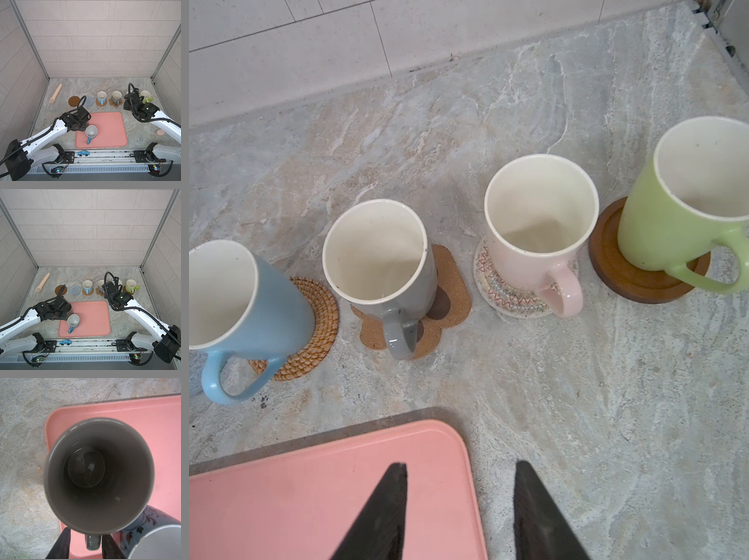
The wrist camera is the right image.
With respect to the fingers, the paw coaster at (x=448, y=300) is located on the left.
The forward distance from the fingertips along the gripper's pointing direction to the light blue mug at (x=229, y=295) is nineteen centimetres.
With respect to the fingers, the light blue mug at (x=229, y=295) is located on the left.
